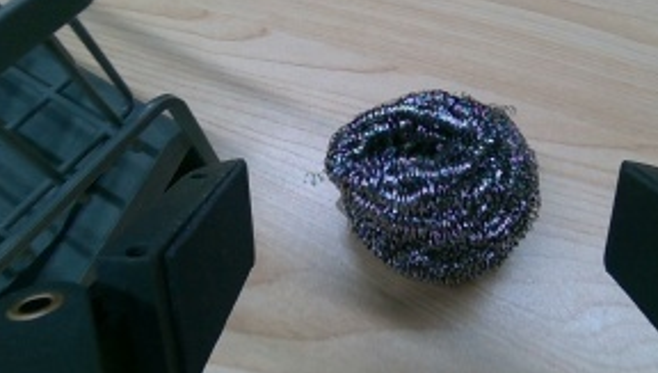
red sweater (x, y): no red sweater in view
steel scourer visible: yes
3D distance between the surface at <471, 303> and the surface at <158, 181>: 0.11 meters
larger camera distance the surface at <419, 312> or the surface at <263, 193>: the surface at <263, 193>
